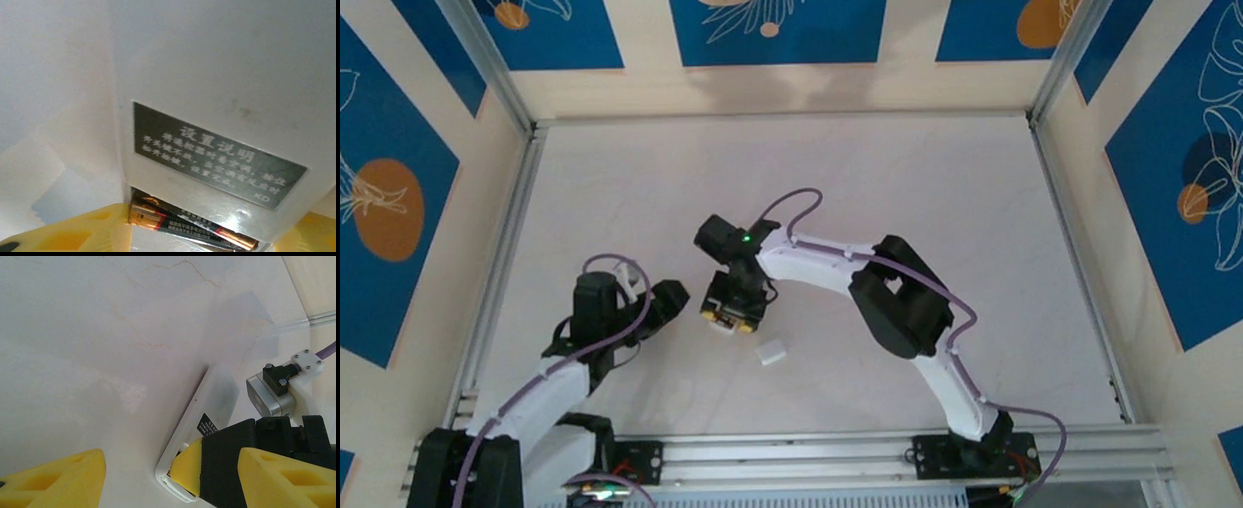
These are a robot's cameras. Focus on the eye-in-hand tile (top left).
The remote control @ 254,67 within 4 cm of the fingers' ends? Nope.
